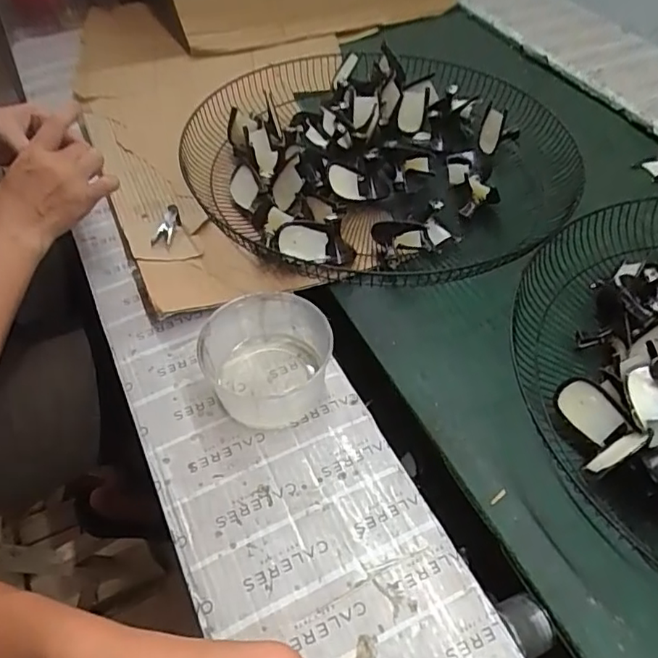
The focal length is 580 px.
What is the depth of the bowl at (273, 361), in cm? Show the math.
Endpoints: (196, 352), (333, 352)
Actual size ≈ 12.3 cm
Size in the image = 333 - 196 = 137 px
Distance = focal length · actual size / size in the image = 580 · 12.3 / 137 = 52.1 cm
